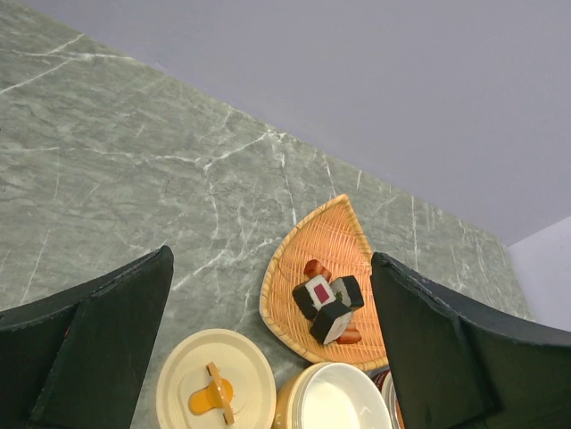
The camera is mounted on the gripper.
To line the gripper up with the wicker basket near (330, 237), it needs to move 67 mm to the right.
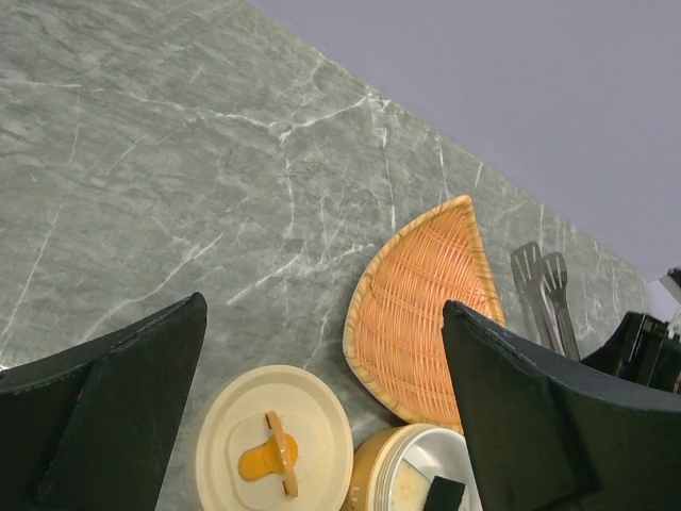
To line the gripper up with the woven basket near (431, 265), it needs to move 97 mm to the right.
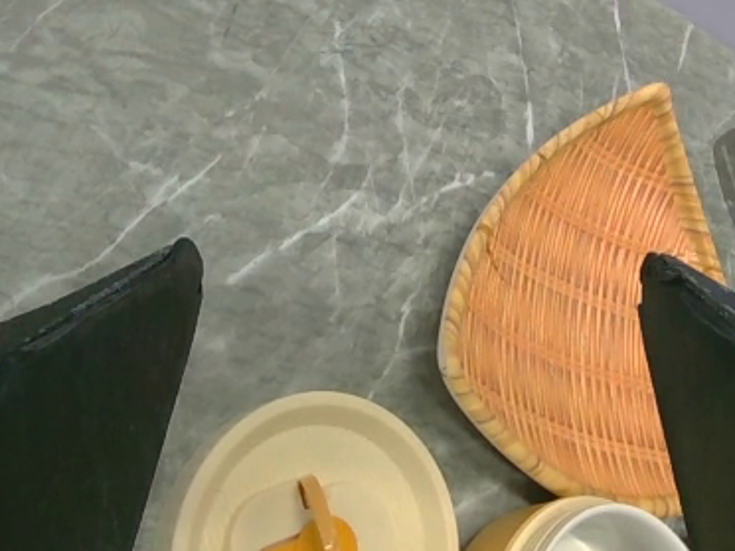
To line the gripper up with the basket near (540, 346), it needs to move 51 mm to the right.
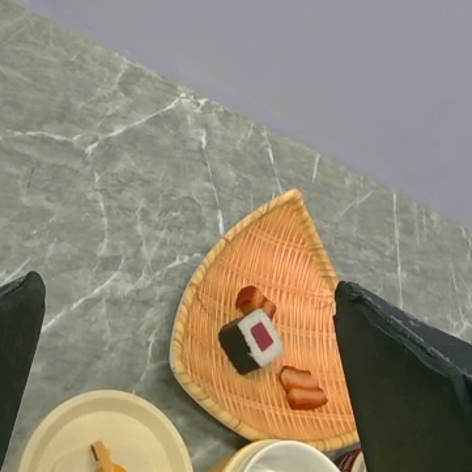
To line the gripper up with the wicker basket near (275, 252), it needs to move 67 mm to the right.
